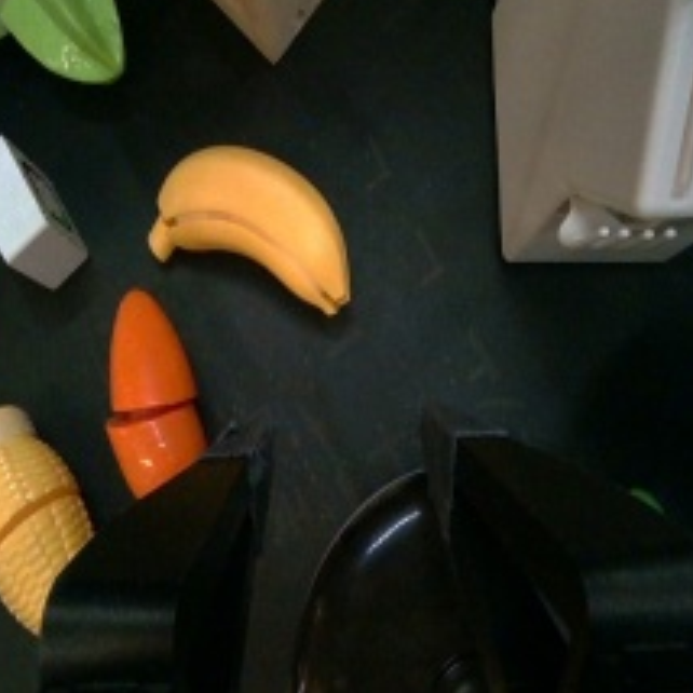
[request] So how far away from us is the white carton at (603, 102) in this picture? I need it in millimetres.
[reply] 153mm
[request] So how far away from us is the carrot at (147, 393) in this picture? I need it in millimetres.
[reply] 193mm
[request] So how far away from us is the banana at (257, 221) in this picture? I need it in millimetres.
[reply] 209mm
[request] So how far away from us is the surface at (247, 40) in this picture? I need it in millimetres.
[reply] 247mm
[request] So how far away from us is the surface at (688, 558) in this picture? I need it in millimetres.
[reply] 73mm
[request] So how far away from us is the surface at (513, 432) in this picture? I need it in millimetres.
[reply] 224mm
